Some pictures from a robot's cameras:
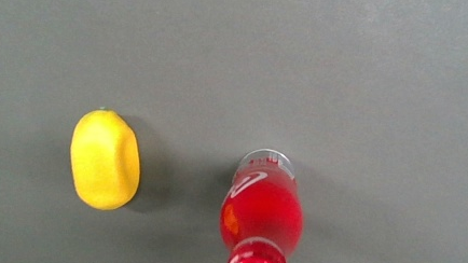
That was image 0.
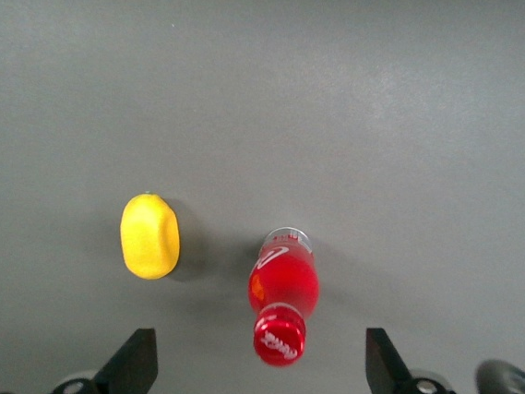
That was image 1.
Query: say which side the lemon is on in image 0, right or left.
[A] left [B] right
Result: A
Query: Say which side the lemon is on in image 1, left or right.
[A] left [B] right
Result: A
